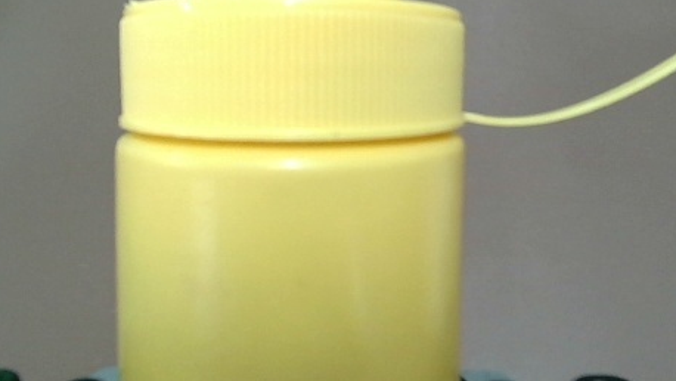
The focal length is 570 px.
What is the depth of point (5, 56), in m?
0.616
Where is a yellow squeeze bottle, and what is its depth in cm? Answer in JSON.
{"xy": [288, 149], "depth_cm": 8.1}
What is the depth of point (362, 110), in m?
0.083
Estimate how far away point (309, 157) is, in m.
0.081
